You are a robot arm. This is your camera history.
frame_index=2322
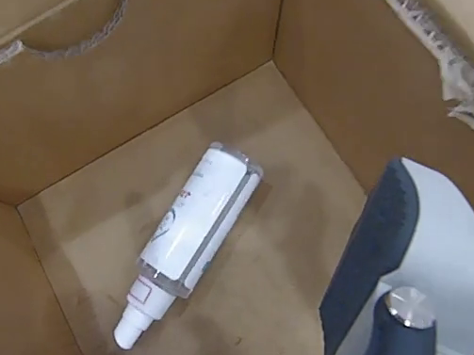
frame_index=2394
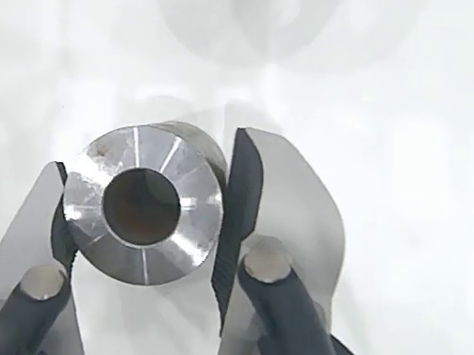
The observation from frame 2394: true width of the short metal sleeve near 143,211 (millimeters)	37
